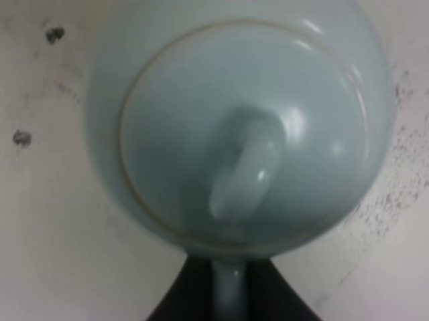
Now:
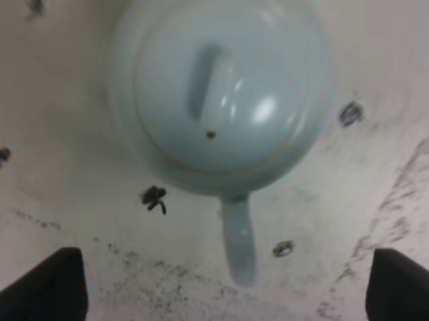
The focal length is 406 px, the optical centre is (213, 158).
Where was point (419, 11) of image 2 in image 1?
out of view
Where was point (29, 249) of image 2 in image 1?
[60, 122]
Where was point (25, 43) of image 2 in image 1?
out of view
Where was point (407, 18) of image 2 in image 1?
out of view
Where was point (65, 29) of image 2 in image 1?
out of view
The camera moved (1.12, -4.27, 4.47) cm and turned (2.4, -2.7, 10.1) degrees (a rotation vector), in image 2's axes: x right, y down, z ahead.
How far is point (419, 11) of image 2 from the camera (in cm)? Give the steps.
Same point in image 1: out of view, so can't triangulate
Depth: about 17.3 cm
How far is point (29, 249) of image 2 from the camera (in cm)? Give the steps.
Same point in image 1: (60, 122)
Lens distortion: small
Corrected for the turn = (60, 122) rotated by (-2.4, 2.7, -10.1) degrees = (79, 165)
Shift in y = 165 - 249 = -84 px
Pixels from centre = 165 - 158 = 7 px
Depth = (focal length * move down - pixels from centre * move ahead) / shift = (406 * (-4.27) - 7 * 4.47) / (-84) = (-1733.62 - 31.29) / (-84) = -1764.91 / (-84) = 21.0 cm
